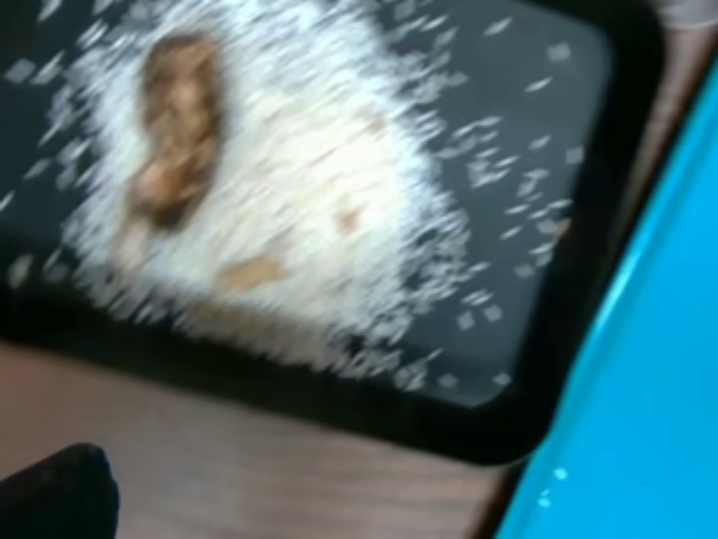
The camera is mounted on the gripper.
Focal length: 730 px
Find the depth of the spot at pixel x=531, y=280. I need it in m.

0.298 meters

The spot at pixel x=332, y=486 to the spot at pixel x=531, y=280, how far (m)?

0.121 meters

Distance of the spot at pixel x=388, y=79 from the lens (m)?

0.284 meters

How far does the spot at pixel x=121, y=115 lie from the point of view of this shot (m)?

0.288 meters

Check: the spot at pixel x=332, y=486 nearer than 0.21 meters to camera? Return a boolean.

False

